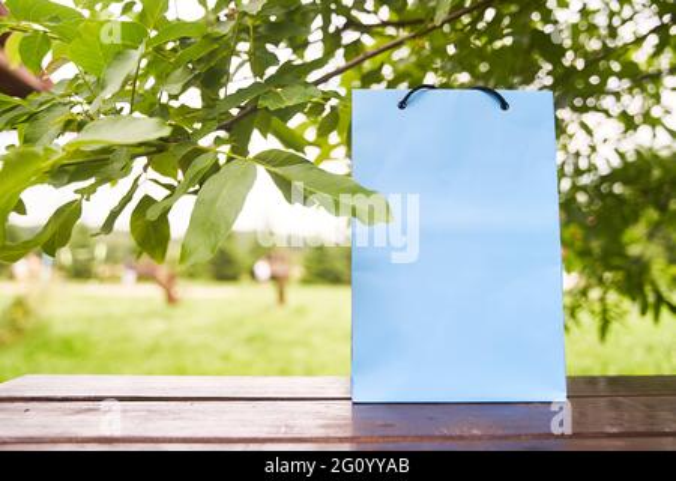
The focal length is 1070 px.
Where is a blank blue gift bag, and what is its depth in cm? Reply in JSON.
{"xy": [457, 248], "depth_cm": 112.4}
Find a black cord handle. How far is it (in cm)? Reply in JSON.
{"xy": [476, 87], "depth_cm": 114.1}
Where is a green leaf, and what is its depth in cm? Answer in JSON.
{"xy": [326, 187], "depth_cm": 94.3}
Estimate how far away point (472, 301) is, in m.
1.12
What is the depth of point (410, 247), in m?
1.12
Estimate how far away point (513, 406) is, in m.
1.10
